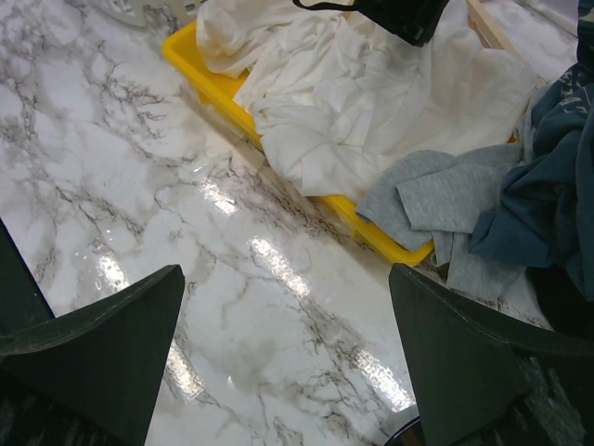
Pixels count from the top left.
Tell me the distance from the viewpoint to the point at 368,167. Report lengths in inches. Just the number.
14.6
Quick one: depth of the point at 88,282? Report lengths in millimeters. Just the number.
375
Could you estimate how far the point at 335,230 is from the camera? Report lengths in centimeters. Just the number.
38.8
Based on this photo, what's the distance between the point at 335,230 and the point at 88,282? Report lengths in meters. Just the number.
0.263
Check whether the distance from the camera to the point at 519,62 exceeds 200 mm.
Yes
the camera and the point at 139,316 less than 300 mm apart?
Yes
